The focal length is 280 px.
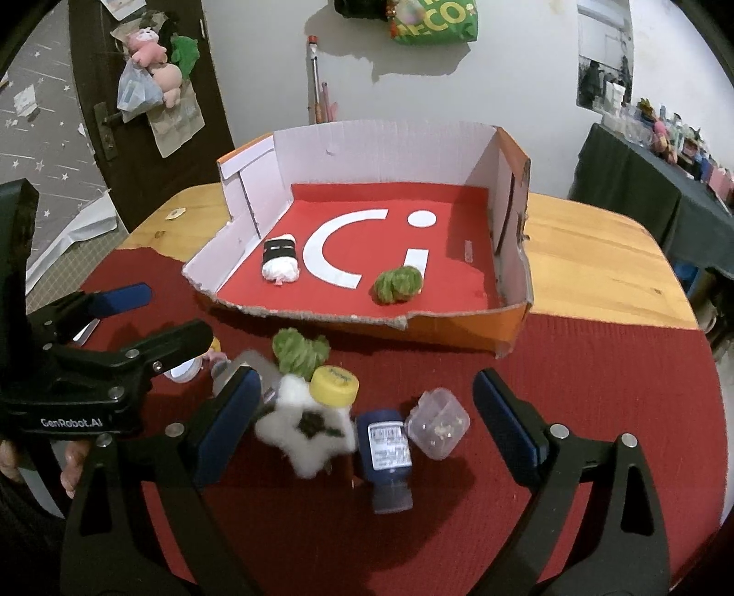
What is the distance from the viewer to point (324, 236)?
30.2 cm

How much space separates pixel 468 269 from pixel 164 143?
134.1cm

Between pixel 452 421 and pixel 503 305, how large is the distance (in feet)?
0.342

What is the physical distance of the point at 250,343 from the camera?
0.700ft

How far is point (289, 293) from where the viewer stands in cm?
24.3

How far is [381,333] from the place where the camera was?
183mm

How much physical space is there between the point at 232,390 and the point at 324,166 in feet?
1.001

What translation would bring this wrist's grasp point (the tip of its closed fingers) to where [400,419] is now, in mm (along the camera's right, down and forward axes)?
(17, 32, 11)

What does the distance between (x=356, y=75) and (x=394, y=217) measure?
104.7 cm

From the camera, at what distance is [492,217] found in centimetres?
28.8

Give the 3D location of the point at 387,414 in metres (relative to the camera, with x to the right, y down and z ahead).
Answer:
(0.011, 0.065, 0.139)

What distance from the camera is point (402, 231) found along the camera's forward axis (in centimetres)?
29.5

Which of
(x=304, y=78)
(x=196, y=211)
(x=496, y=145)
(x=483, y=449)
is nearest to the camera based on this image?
(x=483, y=449)

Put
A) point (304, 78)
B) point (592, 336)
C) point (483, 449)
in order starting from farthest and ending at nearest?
1. point (304, 78)
2. point (592, 336)
3. point (483, 449)

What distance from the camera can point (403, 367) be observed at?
186 millimetres

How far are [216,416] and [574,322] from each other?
0.249 metres

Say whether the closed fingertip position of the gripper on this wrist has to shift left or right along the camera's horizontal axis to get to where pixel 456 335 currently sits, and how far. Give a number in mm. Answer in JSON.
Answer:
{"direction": "right", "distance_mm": 53}

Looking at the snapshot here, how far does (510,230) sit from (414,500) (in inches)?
8.20

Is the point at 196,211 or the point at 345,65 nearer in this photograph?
the point at 196,211

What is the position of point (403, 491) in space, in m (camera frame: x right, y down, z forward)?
(0.018, 0.099, 0.114)

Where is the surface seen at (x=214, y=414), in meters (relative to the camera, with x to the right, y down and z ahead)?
(-0.048, 0.039, 0.073)

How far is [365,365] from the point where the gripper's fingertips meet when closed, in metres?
0.063

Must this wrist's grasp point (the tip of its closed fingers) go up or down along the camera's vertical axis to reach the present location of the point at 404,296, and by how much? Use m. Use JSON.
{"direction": "up", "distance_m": 0.033}

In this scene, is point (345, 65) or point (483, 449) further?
point (345, 65)

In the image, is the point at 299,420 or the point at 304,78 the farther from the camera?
the point at 304,78

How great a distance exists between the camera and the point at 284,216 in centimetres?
34.9

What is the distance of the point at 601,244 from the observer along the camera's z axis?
10.14 inches
